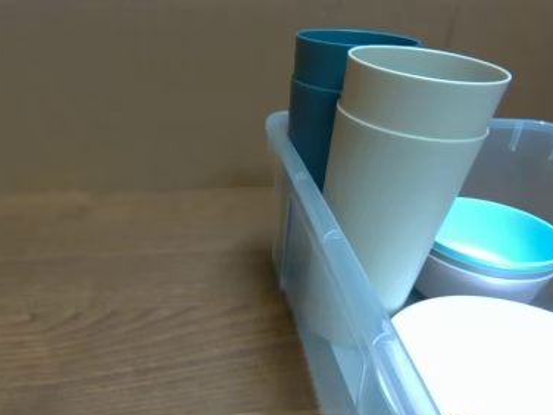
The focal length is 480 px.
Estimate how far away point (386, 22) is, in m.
0.543
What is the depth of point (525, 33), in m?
0.568
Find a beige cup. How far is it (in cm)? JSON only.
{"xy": [418, 90], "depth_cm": 24.9}
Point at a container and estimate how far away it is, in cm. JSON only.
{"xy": [546, 171], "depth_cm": 44.2}
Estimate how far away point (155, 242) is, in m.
0.502
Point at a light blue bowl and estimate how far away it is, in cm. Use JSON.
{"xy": [493, 237], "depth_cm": 42.5}
